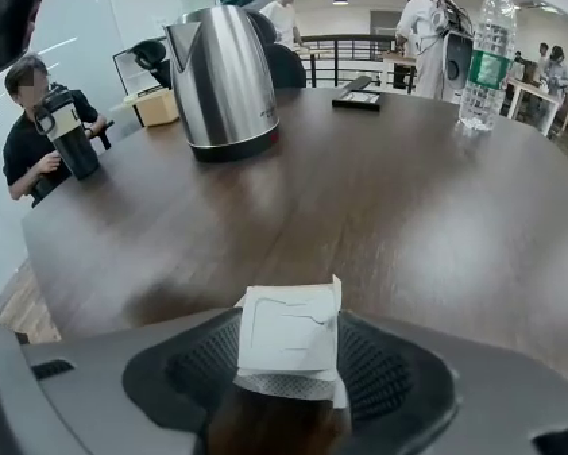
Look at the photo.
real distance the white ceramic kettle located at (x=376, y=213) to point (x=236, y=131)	no white ceramic kettle in this image
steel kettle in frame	true
